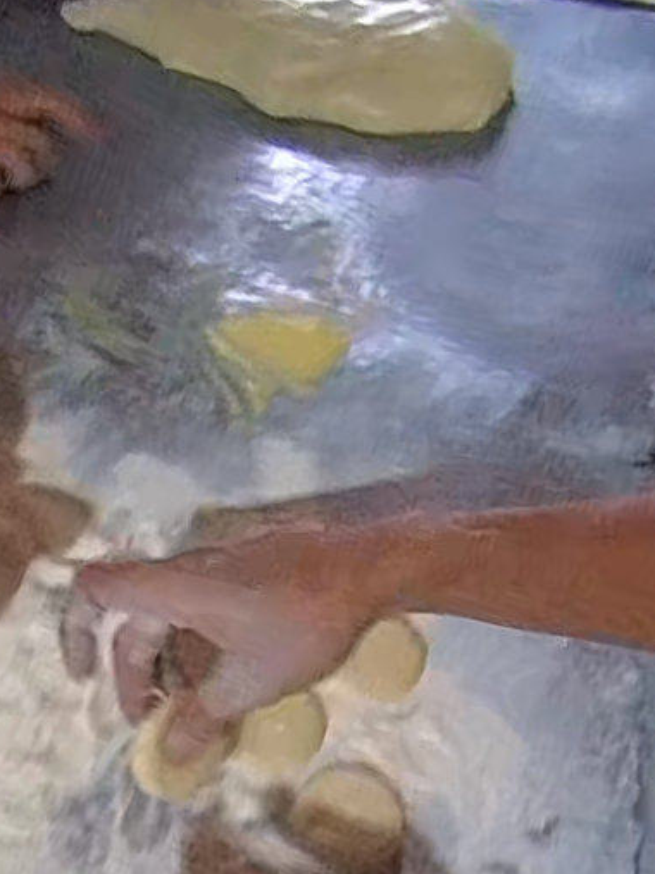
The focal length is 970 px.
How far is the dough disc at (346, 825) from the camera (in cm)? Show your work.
Edges: (286, 819), (407, 820)
Real size ~ 5.4 cm
Size in pixels = sqrt((407 - 286)**2 + (820 - 819)**2) = 121 px
Distance from the camera = focal length * real size / size in pixels = 970 * 5.4 / 121 = 43.3 cm
